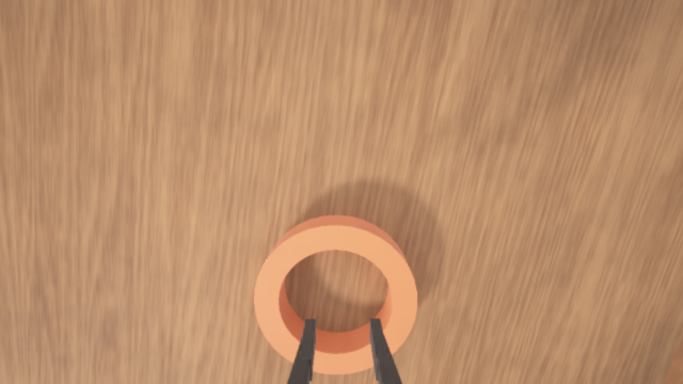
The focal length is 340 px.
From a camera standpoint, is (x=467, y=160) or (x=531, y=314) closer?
(x=467, y=160)

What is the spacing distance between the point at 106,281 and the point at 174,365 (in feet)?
0.273

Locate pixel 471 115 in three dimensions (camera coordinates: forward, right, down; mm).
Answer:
(221, 85, -50)

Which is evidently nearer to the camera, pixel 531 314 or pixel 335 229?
pixel 335 229

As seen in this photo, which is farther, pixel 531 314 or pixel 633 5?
pixel 531 314

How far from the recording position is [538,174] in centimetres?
22.8

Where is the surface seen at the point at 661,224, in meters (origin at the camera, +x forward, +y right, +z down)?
(0.234, 0.222, 0.023)

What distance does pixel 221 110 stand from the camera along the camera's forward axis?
0.222 meters

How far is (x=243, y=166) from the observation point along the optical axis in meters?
0.230

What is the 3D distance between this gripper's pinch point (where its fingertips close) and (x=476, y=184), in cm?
13.3

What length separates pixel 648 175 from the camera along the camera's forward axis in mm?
227

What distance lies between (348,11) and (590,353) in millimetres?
303

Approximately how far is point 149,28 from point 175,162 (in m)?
0.086

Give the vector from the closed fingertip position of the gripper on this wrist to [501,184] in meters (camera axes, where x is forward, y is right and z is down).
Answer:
(0.063, 0.108, -0.073)

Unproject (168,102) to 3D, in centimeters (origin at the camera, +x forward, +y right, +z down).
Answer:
(22.2, -11.4, -5.9)

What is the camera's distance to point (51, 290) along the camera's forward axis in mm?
250

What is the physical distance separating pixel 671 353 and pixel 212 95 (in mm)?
384

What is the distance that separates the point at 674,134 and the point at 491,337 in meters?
0.185

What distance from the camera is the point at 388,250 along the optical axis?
8.47 inches

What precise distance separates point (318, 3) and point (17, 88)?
0.672 ft

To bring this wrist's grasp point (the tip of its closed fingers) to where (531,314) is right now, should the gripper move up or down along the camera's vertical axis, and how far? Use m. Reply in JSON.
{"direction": "down", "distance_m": 0.023}

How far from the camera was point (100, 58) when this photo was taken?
0.217 meters

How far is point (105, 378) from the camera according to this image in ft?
0.870

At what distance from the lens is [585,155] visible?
225 mm
